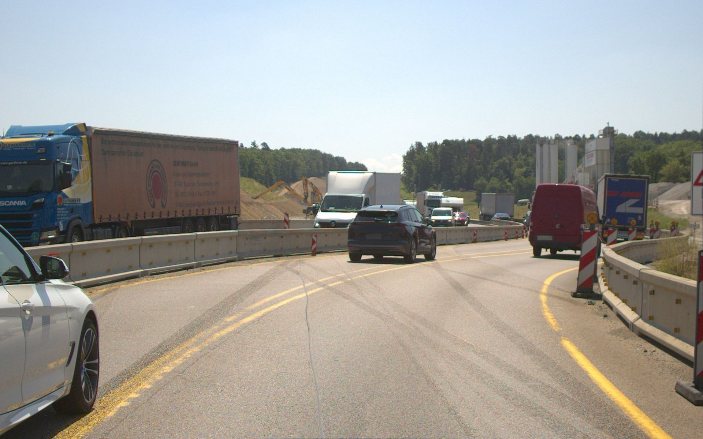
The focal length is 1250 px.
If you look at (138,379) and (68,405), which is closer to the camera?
(68,405)

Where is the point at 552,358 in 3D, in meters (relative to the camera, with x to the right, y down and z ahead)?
(2.11, 1.49, 13.05)

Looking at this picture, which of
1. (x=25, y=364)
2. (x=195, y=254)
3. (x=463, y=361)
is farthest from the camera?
(x=195, y=254)

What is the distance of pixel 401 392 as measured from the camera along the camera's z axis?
1055cm

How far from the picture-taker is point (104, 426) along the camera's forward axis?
344 inches

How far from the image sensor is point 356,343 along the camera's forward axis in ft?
45.6

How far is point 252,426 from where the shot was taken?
872 centimetres

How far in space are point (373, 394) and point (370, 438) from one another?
2048mm

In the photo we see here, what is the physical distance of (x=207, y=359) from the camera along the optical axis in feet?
40.5

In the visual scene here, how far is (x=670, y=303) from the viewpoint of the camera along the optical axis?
569 inches

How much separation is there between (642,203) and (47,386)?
224 ft

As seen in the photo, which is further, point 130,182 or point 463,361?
point 130,182

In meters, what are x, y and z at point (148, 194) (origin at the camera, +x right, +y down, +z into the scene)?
(-6.53, -0.65, 40.88)

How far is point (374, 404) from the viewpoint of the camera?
9.69m

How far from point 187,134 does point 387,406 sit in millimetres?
35439

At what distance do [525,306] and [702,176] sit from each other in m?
23.5

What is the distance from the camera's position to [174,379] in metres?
10.9

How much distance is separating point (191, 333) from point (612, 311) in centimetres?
739

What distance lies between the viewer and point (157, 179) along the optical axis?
1637 inches

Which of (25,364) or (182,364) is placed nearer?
(25,364)

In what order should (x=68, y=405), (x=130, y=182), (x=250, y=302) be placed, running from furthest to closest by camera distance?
(x=130, y=182), (x=250, y=302), (x=68, y=405)

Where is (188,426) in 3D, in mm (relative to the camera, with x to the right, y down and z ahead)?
(-1118, 1455, 8698)

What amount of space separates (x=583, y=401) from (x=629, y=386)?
93 cm
